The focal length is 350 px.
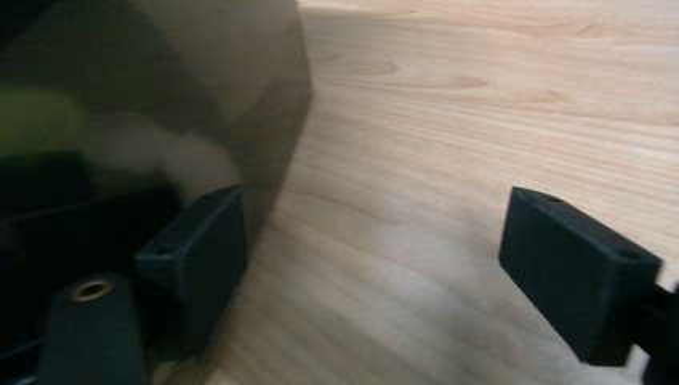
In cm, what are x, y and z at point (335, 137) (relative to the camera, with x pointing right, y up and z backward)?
(-0.2, 2.7, -17.5)

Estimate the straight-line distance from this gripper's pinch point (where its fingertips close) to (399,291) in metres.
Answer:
0.032

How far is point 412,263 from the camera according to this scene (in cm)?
12.7

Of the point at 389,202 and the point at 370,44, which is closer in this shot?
the point at 389,202

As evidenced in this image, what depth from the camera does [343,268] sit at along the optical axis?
0.429 ft

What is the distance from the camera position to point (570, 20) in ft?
0.644

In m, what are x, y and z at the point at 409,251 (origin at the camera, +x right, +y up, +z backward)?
(0.026, -0.022, -0.130)

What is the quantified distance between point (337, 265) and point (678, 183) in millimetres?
127

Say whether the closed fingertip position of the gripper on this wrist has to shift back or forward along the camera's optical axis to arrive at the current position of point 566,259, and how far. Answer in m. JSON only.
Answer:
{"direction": "back", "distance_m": 0.039}

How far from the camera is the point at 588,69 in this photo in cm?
16.9

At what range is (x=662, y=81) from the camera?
0.156m

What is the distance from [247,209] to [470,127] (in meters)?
0.109

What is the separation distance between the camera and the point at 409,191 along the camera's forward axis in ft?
0.480

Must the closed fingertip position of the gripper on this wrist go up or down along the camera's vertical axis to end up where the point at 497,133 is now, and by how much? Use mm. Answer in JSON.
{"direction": "up", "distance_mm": 33}

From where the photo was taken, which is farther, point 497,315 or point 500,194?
point 500,194

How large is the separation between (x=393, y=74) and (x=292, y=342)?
150mm

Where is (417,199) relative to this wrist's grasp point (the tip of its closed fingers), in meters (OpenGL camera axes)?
(0.023, 0.003, -0.030)

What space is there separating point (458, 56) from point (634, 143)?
0.313ft

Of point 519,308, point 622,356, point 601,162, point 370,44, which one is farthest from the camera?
point 370,44

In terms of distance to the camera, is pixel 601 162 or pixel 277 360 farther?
pixel 601 162

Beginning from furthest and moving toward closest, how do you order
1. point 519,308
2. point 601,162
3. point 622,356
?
point 601,162 > point 519,308 > point 622,356

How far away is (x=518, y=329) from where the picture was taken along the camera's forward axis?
0.107 m

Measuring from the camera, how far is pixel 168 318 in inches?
2.55

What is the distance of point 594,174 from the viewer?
13.4 centimetres

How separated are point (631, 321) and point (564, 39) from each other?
0.176 meters

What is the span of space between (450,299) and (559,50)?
150mm

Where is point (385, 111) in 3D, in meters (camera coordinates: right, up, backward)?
(0.024, 0.041, -0.179)
